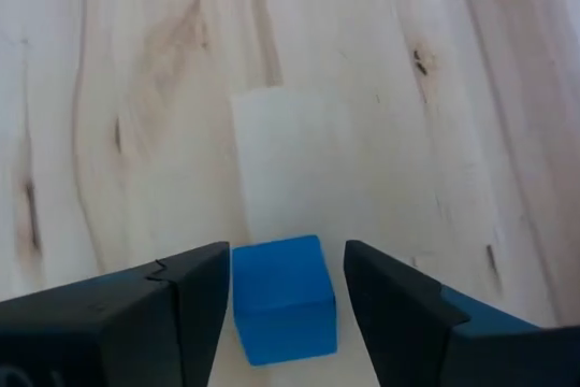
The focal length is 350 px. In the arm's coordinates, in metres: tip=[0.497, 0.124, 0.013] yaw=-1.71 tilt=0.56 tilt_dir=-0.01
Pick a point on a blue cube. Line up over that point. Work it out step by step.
Blue cube: at (284, 296)
Where the gripper would land: (286, 257)
Error right in the image ≈ -0.001 m
Error up in the image ≈ -0.011 m
Image right, in the arm's axes = (cos(yaw), sin(yaw)) = (cos(-1.71), sin(-1.71)) = (-0.139, -0.990)
Image up, in the arm's axes = (-sin(yaw), cos(yaw)) = (0.990, -0.139)
Move = error right × image right + error up × image up = -0.001 × (-0.139, -0.990) + (-0.011) × (0.990, -0.139) = (-0.011, 0.003) m
Goal = tip + move = (0.497, 0.124) + (-0.011, 0.003) = (0.486, 0.127) m
Distance to move = √((-0.011)² + 0.003²) = 0.011 m
Lined up already (within 0.02 m)? 0.011 < 0.02, so yes
